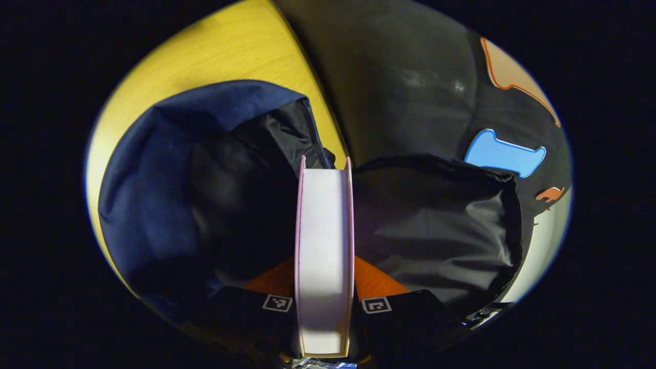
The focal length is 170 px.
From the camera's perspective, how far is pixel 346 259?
8.5 centimetres

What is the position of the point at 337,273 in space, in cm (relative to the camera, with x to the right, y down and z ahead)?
(0.5, 5.6, 8.0)

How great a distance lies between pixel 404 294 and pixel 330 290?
0.041 m

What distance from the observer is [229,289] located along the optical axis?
56mm

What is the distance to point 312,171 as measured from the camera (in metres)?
0.109

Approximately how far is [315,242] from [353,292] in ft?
0.135

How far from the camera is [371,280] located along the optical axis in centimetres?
8.3

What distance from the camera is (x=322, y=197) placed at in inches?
4.03

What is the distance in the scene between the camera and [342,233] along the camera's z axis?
92 millimetres

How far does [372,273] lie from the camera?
0.294ft

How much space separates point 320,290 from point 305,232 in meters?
0.041

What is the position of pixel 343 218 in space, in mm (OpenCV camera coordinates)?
(9, 22, 96)

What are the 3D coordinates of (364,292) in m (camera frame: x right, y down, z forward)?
(0.020, 0.067, 0.071)

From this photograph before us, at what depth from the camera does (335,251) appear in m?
0.086

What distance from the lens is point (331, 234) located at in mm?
91

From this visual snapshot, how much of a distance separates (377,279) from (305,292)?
0.148ft
